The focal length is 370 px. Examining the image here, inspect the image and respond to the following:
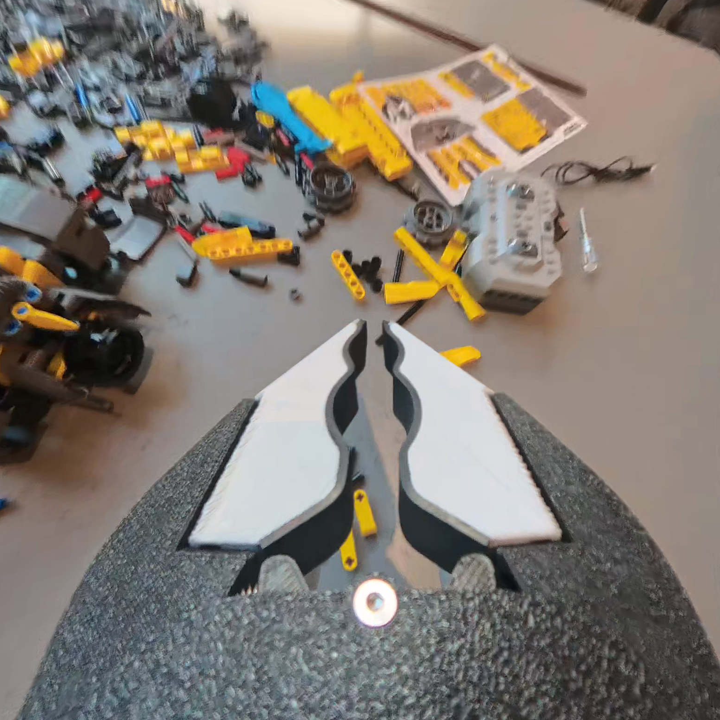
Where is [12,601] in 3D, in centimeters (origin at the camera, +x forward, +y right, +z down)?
(18.5, -16.2, 11.3)

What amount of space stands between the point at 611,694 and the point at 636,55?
59.0cm

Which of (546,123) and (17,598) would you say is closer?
(17,598)

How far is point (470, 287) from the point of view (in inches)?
10.13

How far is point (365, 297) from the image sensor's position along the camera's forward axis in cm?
26.1

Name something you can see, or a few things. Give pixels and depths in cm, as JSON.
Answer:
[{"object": "model", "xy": [14, 327], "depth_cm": 17.0}, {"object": "battery box", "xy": [514, 236], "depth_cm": 24.7}]

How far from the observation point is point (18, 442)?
0.21m

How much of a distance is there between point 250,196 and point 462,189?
0.542 feet

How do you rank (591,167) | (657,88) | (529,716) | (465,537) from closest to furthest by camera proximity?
(529,716) → (465,537) → (591,167) → (657,88)

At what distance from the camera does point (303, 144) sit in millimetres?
295

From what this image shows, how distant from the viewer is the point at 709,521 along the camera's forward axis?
0.22 meters

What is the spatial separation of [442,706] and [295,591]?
0.02 metres

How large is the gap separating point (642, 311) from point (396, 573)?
26.3 cm

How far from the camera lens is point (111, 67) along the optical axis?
307 mm

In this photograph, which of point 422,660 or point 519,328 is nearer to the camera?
point 422,660

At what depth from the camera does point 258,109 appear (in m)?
0.31

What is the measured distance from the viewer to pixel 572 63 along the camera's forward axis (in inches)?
15.10

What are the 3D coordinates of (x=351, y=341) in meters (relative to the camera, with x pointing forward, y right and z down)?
(0.121, -0.002, -0.006)
